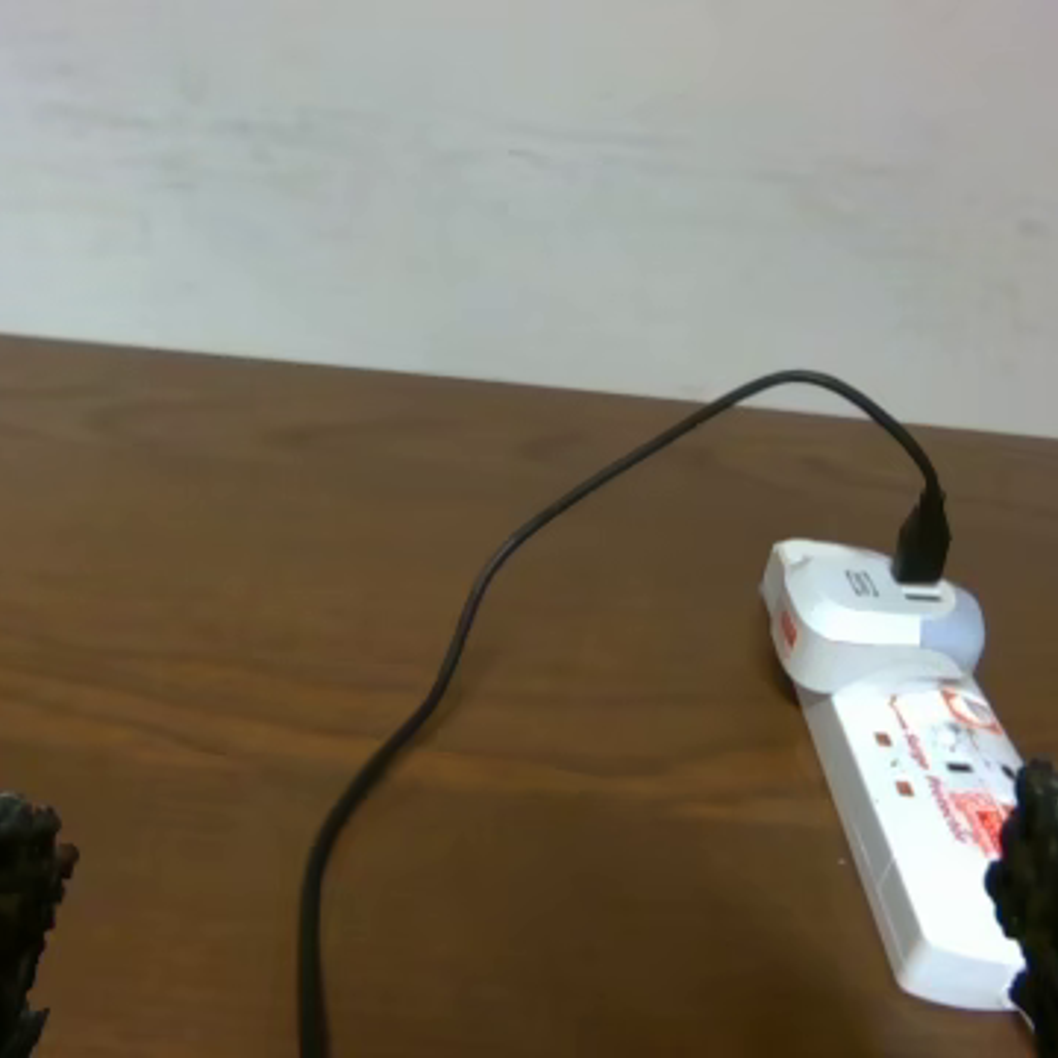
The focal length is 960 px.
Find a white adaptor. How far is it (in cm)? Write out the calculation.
Location: (877, 636)
Edge pixels: (833, 793), (1008, 743)
Apparent size = sqrt((1008 - 833)^2 + (793 - 743)^2) = 182 px
True size: about 6.2 cm
Distance from the camera = focal length * true size / apparent size = 960 * 6.2 / 182 = 32.7 cm
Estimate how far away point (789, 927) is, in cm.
28.1
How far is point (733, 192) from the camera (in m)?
0.556
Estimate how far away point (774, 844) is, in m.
0.307
